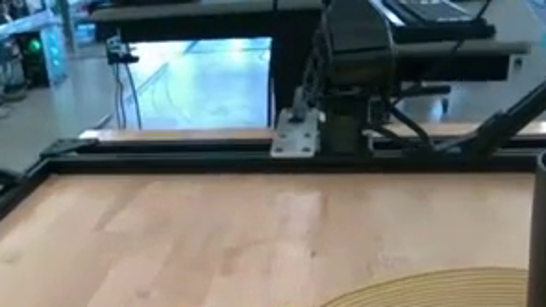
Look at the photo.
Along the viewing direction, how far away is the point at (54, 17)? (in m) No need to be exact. Approx. 4.93 m.
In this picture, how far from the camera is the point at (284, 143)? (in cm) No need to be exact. Approx. 74 cm.
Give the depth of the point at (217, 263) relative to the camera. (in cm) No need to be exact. Approx. 52 cm.
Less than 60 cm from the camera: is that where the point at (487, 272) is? Yes.
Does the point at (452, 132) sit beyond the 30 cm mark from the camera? Yes.
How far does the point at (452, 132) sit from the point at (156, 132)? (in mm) Approx. 383 mm.
